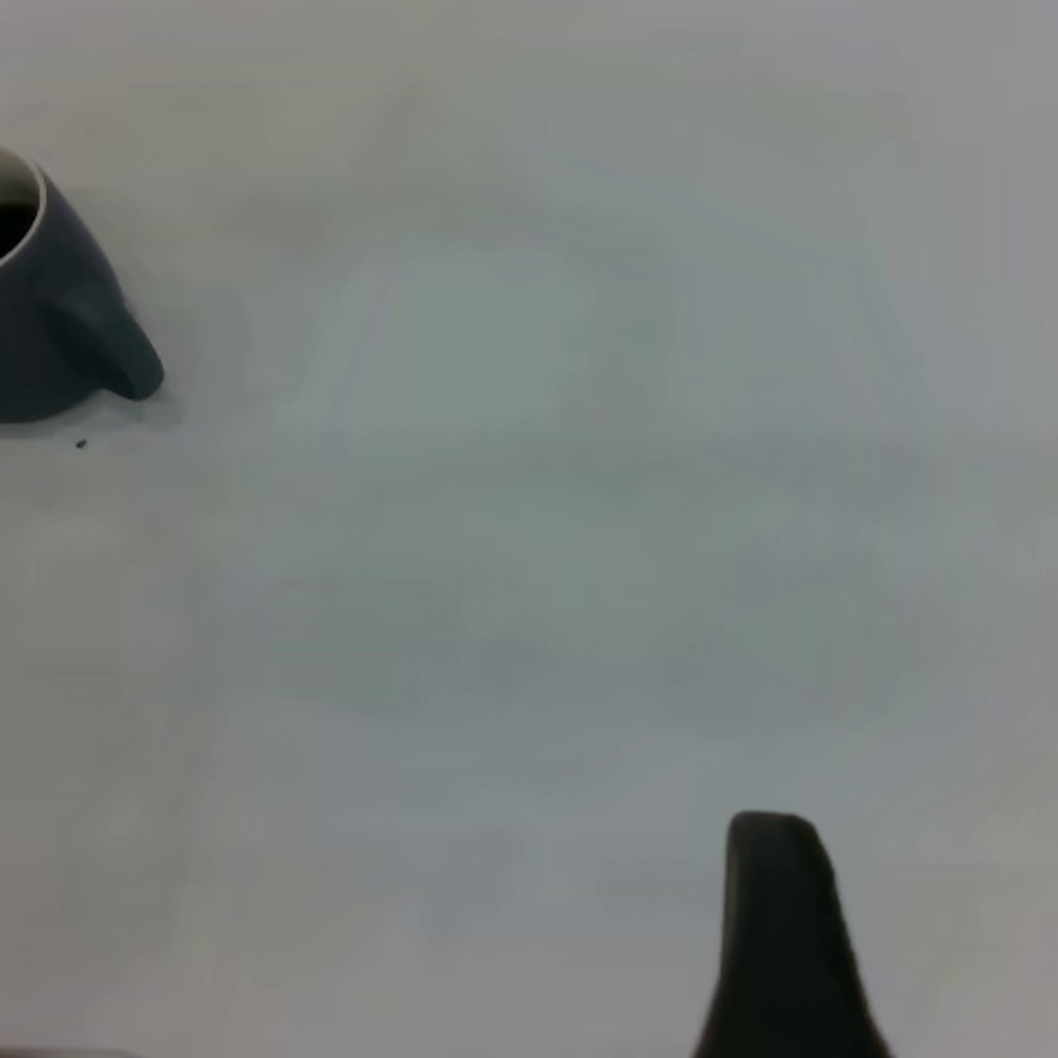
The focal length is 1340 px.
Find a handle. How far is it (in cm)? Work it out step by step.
Position in the image: (98, 331)
Endpoints: (69, 289), (140, 398)
Span in the image = sqrt((140 - 69)^2 + (398 - 289)^2) = 130 px
Physical span: about 5.0 cm
Distance from the camera = focal length * physical span / span in the image = 1340 * 5.0 / 130 = 51.5 cm
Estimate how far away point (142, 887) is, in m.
0.431
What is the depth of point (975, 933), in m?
0.417
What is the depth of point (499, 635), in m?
0.470
